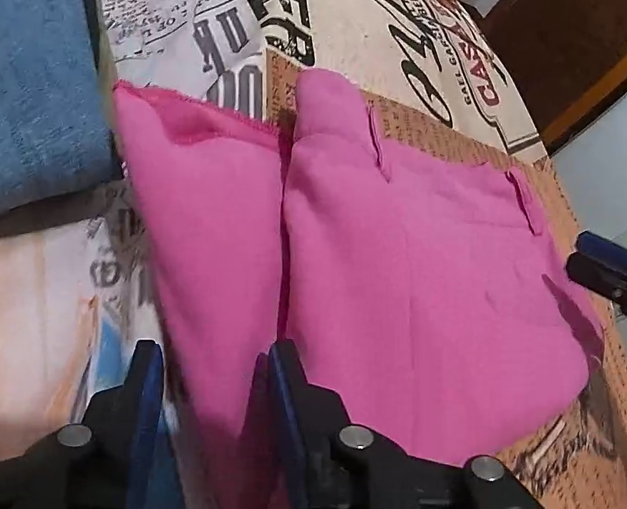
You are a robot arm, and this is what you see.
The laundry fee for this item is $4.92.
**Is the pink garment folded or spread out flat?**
Folded

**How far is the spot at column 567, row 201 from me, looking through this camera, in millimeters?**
448 mm

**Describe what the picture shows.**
A pair of pink pants lies on a surface printed with lettering, next to a piece of blue fabric, with black gripper parts in the foreground.

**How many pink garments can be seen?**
There is one pink garment.

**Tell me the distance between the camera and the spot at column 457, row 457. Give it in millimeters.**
151 mm

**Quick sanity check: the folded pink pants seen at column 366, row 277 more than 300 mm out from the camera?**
no

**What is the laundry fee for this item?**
$4.92

